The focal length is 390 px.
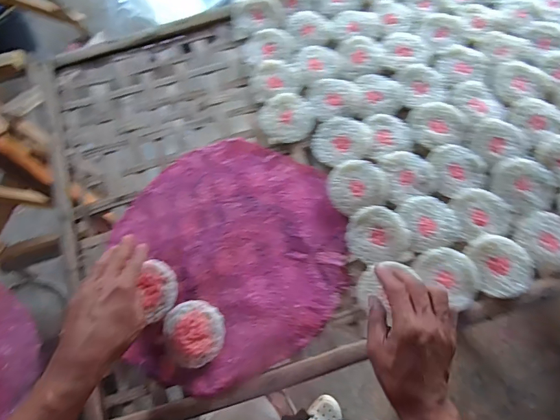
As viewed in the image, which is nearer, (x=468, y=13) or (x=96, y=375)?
(x=96, y=375)

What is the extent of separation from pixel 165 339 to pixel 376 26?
1.878 ft

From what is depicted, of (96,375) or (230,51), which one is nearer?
(96,375)

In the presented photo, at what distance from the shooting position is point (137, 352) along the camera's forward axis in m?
0.506

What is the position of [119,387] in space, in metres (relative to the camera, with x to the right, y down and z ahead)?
(-0.204, 0.226, 0.496)

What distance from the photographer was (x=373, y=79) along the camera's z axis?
0.598 meters

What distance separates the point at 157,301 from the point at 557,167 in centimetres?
57.3

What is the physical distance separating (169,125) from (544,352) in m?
1.335

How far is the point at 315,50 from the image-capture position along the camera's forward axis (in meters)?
0.624

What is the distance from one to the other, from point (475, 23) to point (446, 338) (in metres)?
0.506

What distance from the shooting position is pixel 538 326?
1263mm

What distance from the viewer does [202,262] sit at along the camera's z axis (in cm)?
52.8

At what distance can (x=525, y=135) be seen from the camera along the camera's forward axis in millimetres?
548

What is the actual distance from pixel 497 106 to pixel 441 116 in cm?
8.2

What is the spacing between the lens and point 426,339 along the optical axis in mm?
381

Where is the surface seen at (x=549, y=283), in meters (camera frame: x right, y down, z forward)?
(0.338, 0.092, 0.489)

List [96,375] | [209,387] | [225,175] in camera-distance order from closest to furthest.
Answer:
[96,375] < [209,387] < [225,175]

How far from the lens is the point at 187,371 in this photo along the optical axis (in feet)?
1.615

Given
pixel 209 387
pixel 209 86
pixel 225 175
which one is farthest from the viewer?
pixel 209 86

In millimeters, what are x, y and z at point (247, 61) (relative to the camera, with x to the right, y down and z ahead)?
(-52, -239, 629)

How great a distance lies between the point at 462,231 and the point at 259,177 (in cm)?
28.3

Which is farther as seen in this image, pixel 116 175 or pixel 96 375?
pixel 116 175

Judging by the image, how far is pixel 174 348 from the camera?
0.494 meters
